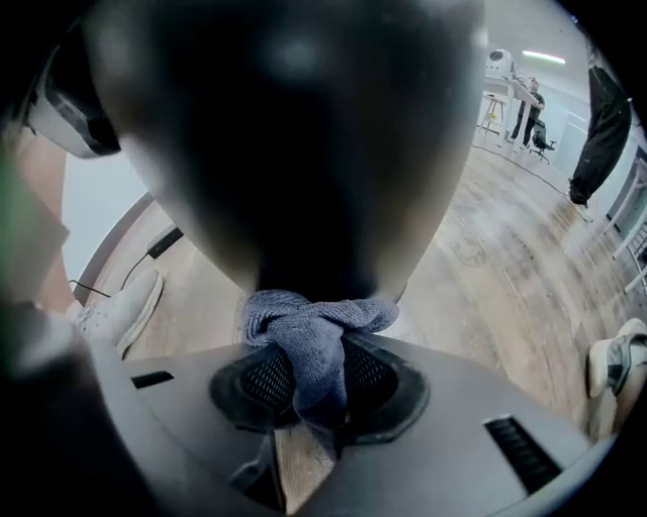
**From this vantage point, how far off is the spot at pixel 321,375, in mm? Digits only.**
72

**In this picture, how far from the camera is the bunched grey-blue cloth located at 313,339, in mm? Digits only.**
72

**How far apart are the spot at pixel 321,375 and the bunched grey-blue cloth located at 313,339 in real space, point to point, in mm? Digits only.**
23

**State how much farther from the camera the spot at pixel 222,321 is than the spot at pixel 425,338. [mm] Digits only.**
41

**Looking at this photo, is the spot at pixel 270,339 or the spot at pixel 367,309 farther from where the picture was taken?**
spot at pixel 367,309

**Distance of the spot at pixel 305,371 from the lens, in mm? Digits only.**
71

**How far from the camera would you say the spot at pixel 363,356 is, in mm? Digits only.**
70

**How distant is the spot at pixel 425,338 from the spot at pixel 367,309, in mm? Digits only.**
99

